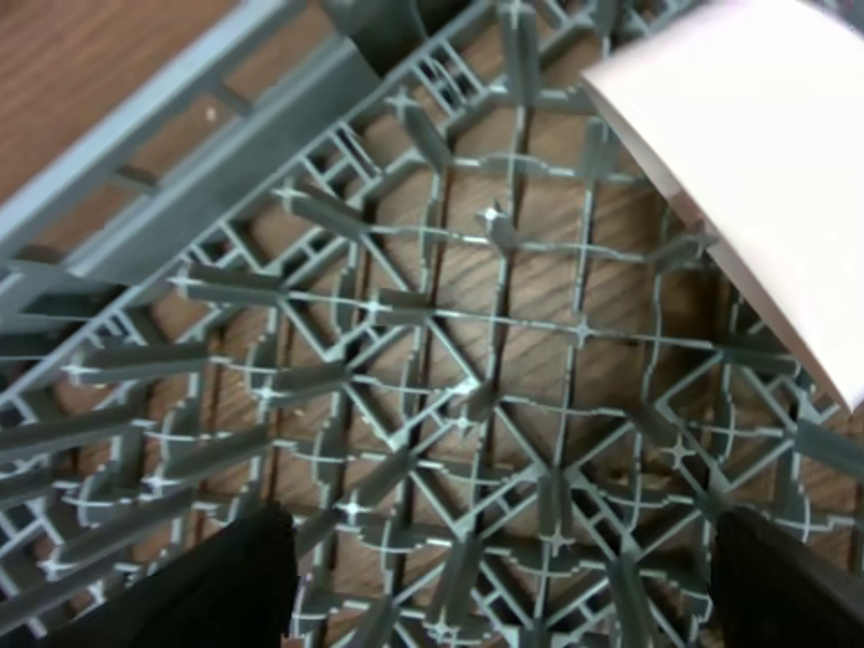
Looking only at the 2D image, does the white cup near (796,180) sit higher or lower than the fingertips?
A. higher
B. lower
A

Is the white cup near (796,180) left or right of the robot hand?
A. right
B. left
A

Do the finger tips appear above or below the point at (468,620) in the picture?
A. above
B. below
A

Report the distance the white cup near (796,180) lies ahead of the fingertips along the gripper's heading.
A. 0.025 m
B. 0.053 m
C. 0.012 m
B

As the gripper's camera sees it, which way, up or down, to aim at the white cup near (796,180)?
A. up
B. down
A

